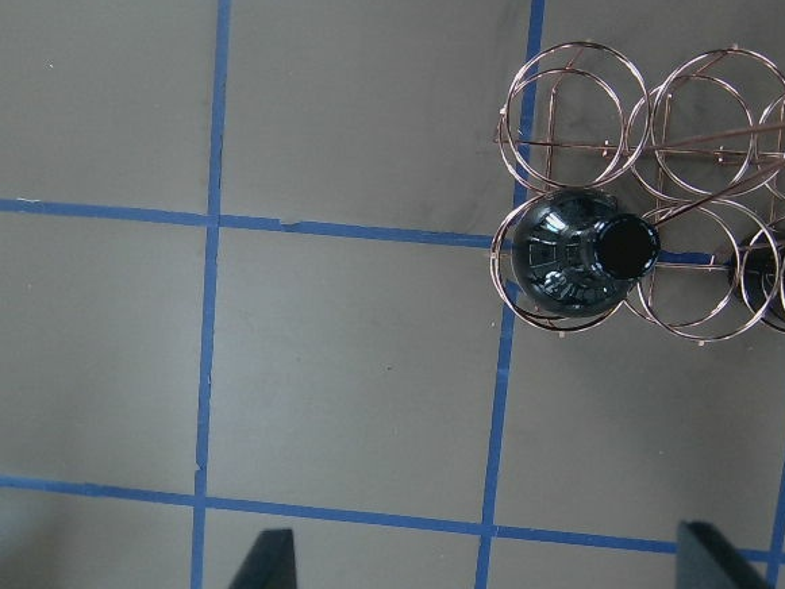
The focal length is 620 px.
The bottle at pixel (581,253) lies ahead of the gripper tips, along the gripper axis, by 0.11m.
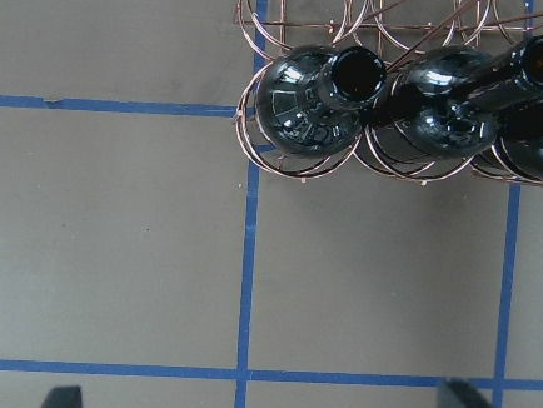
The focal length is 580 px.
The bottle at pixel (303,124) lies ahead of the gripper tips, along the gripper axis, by 0.19m.
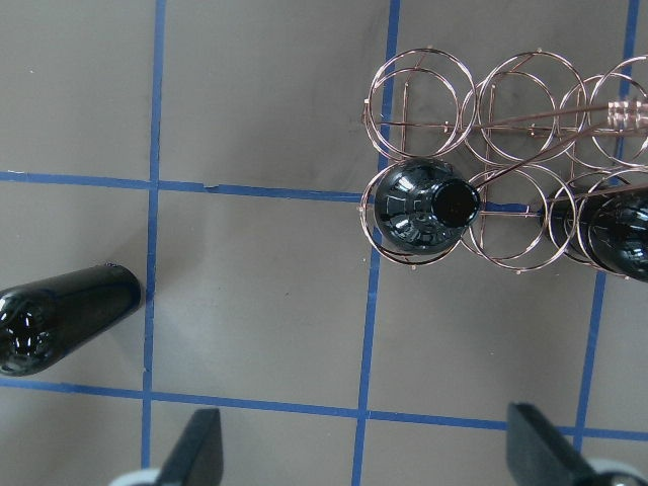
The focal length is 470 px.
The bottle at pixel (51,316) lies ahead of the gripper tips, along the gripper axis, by 0.21m.
